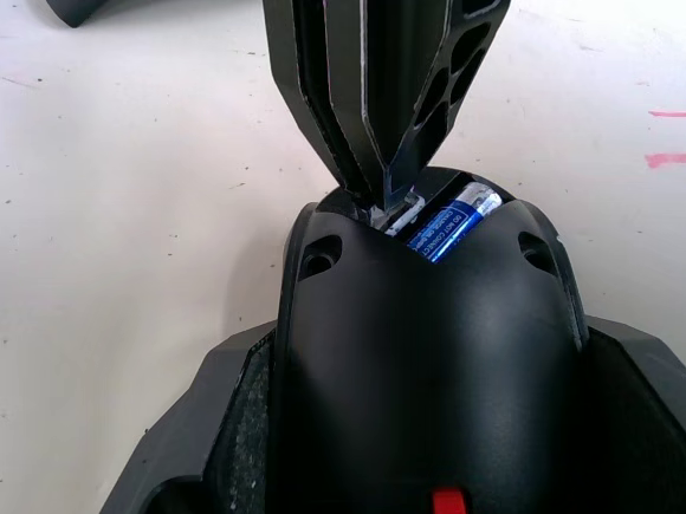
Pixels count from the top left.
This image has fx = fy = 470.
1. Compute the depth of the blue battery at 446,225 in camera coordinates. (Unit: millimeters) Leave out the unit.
99
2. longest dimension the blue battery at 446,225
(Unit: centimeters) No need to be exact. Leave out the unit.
2
